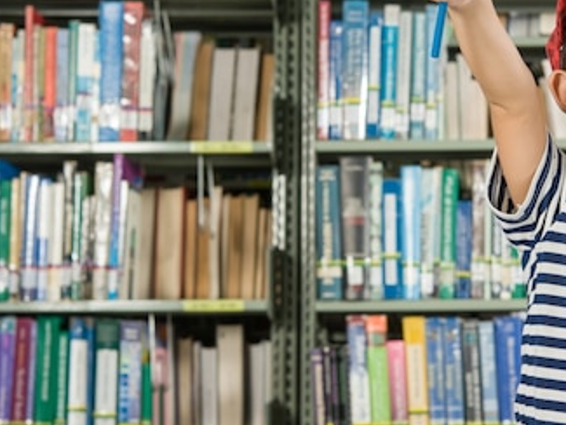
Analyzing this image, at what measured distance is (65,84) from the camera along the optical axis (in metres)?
3.36

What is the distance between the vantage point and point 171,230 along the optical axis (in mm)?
3359

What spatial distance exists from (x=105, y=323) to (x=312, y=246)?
57 cm

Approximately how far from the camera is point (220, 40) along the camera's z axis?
3694 millimetres

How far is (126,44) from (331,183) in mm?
641

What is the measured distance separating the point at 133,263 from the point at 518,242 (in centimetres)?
204

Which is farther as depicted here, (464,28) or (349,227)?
(349,227)

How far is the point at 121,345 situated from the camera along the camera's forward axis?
3331 mm

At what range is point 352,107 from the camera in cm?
328

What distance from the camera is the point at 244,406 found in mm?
3376

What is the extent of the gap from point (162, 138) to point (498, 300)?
0.98m

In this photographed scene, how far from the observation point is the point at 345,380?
3243 mm

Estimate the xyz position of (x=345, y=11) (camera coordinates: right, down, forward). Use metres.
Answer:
(0.16, -0.52, 3.30)

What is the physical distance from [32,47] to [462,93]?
3.68 ft

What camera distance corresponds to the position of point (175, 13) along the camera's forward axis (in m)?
3.57

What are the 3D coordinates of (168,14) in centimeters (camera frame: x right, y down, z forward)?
(-32, -55, 357)

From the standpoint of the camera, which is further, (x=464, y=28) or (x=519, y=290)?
(x=519, y=290)

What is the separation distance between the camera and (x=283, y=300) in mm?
3370

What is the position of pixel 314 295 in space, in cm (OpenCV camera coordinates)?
(8, 21, 327)

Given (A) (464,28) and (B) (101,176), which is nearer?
(A) (464,28)

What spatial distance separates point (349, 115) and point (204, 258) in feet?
1.74
